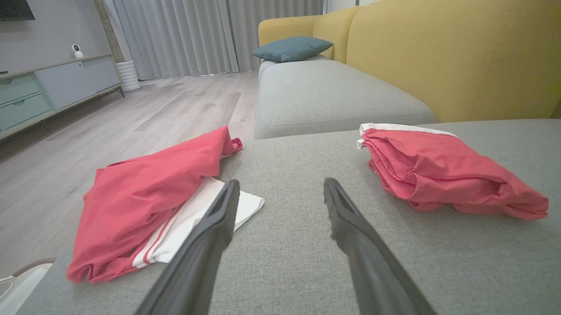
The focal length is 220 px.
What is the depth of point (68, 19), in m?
2.164
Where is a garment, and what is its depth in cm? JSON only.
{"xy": [431, 169], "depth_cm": 20.6}
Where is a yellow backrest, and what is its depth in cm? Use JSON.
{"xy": [466, 53], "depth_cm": 56.0}
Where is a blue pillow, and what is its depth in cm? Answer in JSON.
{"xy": [295, 48], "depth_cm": 156.0}
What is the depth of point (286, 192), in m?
0.292
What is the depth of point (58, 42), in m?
2.053
